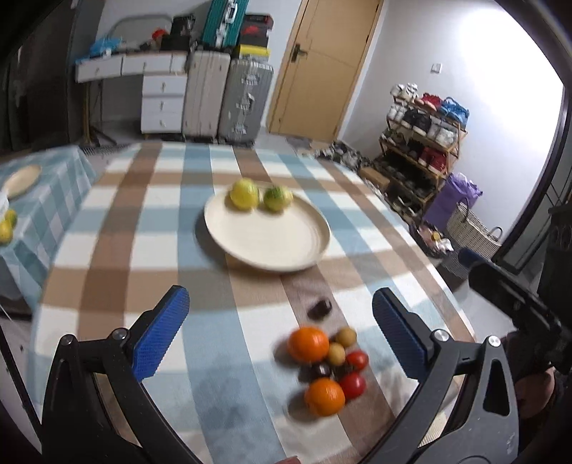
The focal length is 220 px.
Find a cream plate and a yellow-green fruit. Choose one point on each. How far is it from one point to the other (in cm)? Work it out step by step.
Cream plate: pixel (290, 240), depth ≈ 35.2 cm
Yellow-green fruit: pixel (279, 198), depth ≈ 37.2 cm
Gap in the image plane ≈ 7.2 cm
Depth gap = 37.2 - 35.2 = 2.0 cm
Straight-line distance = sqrt(gap in the image plane^2 + depth gap^2) = sqrt(7.2^2 + 2.0^2) = 7.5 cm
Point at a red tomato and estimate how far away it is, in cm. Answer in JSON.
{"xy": [352, 384], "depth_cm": 16.9}
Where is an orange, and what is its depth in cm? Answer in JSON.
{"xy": [324, 397], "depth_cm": 14.7}
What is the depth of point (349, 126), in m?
2.477
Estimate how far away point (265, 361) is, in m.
0.198
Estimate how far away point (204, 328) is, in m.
0.208
